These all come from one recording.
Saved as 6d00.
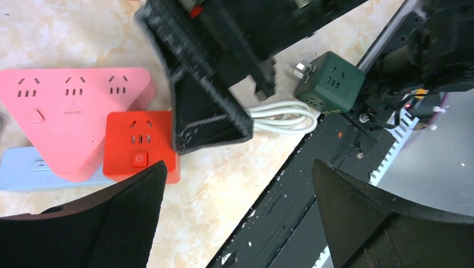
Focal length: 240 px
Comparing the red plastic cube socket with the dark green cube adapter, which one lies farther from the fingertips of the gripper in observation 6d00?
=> the dark green cube adapter
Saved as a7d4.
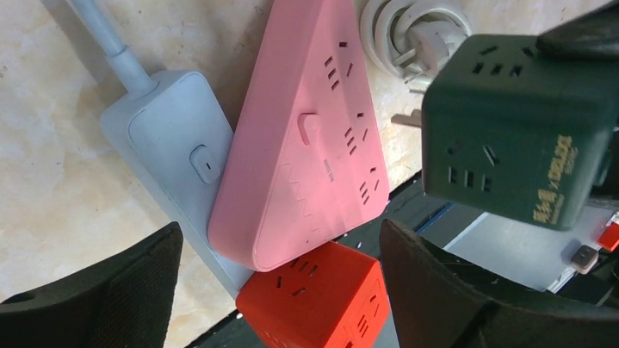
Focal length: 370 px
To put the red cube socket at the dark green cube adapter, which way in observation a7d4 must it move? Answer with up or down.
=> up
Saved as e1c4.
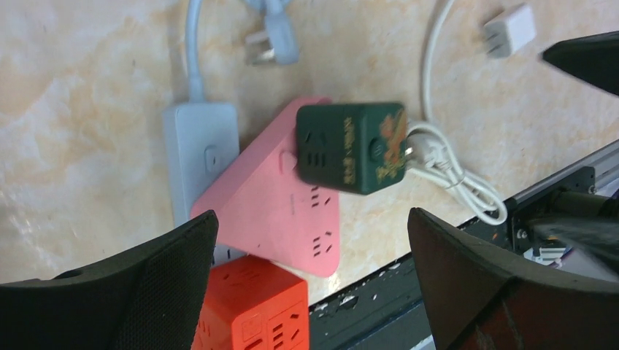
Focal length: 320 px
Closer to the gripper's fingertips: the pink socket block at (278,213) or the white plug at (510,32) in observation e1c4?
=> the pink socket block
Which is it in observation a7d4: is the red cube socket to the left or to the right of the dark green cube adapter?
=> left
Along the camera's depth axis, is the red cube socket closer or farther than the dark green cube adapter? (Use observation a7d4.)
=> farther
